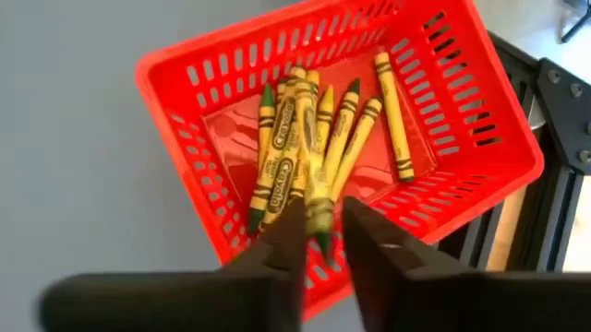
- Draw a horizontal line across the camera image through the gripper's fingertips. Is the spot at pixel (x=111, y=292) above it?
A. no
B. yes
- A
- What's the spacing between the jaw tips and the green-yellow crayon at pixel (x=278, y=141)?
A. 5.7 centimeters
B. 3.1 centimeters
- A
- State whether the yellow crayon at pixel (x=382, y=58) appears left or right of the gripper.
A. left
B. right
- B
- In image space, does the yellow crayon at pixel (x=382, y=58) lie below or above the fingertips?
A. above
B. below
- A
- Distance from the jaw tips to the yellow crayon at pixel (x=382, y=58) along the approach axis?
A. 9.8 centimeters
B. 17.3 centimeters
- A
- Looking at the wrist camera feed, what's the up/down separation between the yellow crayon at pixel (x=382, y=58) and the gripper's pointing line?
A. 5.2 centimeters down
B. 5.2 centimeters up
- B
